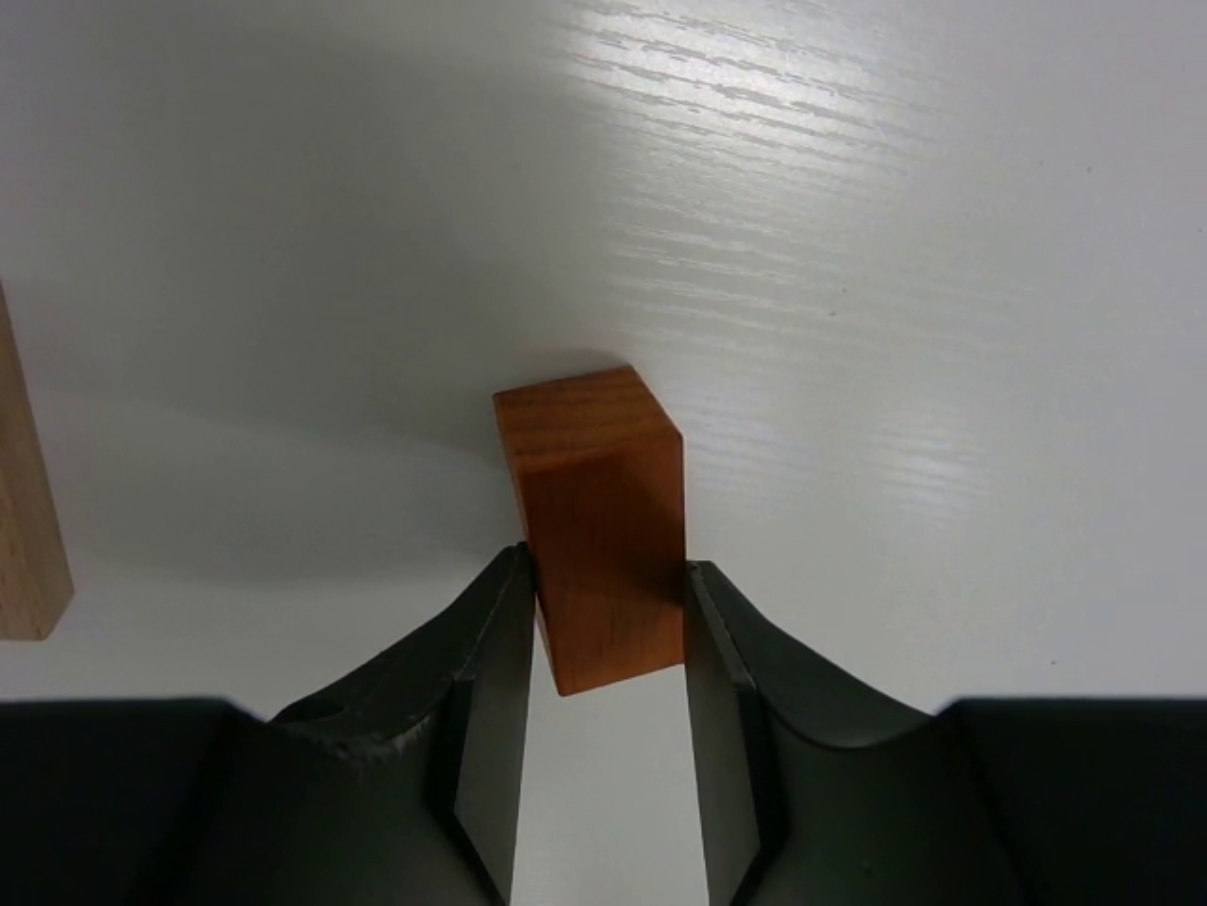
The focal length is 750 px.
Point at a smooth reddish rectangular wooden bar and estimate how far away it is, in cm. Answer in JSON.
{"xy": [593, 444], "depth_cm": 12.8}
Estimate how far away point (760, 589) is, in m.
0.193
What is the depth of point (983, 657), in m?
0.225
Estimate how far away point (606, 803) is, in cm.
23.7
